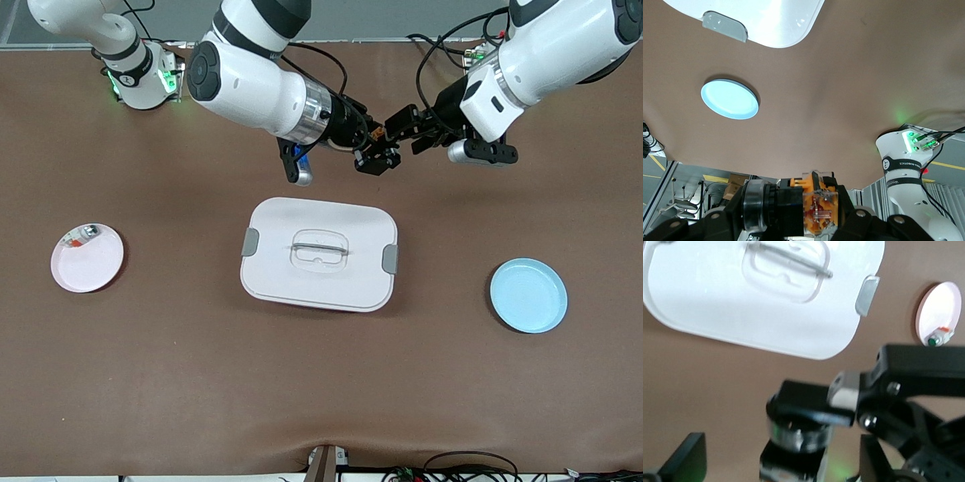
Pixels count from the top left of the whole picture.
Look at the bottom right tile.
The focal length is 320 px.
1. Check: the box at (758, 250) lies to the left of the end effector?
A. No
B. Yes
B. Yes
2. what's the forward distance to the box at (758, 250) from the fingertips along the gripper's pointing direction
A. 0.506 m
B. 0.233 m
B. 0.233 m
